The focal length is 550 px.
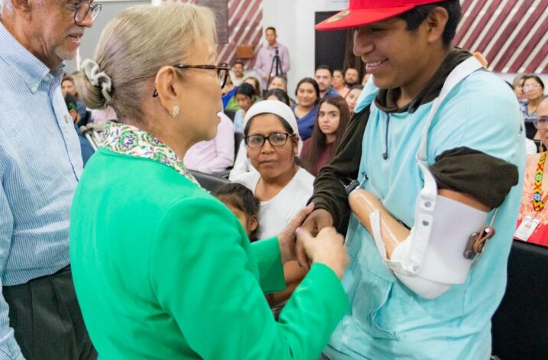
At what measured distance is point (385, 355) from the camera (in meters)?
1.12

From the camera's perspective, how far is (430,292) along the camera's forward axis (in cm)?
100

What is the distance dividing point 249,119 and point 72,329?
150cm

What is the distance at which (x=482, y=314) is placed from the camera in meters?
1.08

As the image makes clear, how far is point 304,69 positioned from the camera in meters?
10.4

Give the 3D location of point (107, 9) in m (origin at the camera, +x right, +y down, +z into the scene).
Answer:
(-3.12, -3.19, 10.04)

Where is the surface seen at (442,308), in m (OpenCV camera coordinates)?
(0.31, 0.24, 1.06)

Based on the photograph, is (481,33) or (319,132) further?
(481,33)

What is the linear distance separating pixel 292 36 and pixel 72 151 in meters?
9.15

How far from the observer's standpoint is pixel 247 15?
1010 centimetres

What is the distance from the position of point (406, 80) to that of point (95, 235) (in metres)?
0.66

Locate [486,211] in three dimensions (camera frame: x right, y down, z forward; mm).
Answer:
(358, 52, 959)

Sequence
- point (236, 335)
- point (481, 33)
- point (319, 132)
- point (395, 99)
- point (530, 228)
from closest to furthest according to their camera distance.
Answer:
point (236, 335), point (395, 99), point (530, 228), point (319, 132), point (481, 33)

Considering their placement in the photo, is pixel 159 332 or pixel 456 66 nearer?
pixel 159 332

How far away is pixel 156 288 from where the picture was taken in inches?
32.6

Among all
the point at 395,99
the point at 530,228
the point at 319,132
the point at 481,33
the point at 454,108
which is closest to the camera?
the point at 454,108

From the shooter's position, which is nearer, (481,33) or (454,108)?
(454,108)

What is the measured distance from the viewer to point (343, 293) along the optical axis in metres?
0.97

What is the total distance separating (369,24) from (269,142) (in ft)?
5.00

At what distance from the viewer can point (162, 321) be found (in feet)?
2.84

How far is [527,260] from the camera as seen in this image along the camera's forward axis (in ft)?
6.24

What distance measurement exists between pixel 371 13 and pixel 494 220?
0.45 m

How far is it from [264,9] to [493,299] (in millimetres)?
9700
